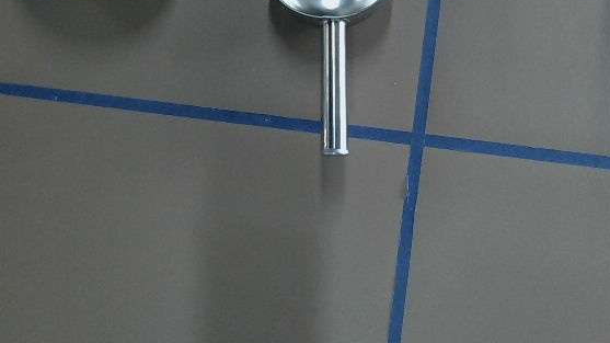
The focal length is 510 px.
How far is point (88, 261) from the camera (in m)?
0.39
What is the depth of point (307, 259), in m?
0.39
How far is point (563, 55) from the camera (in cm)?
39.6
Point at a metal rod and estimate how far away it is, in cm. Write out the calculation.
Location: (334, 122)
Endpoints: (332, 21), (335, 154)
Apparent span = sqrt((335 - 332)**2 + (154 - 21)**2) = 133 px
Physical span ~ 9.4 cm
Depth = focal length * physical span / apparent span = 510 * 9.4 / 133 = 36.0 cm
